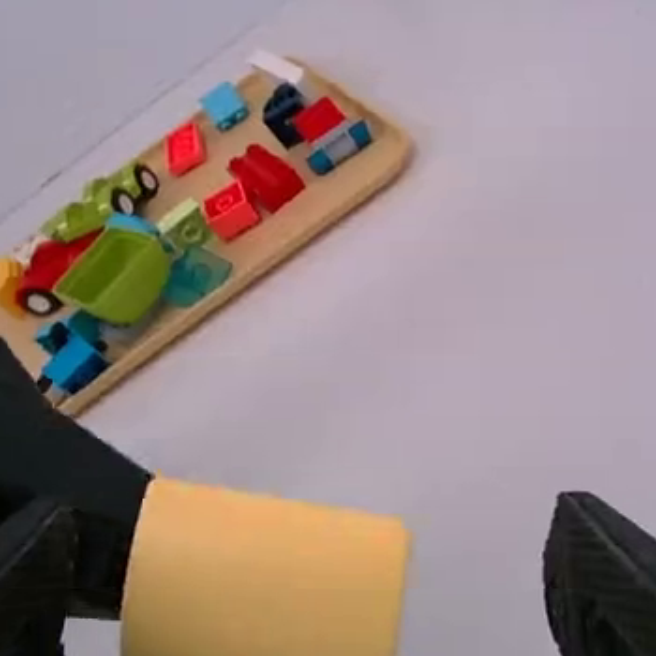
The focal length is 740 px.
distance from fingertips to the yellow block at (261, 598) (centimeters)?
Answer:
1.7
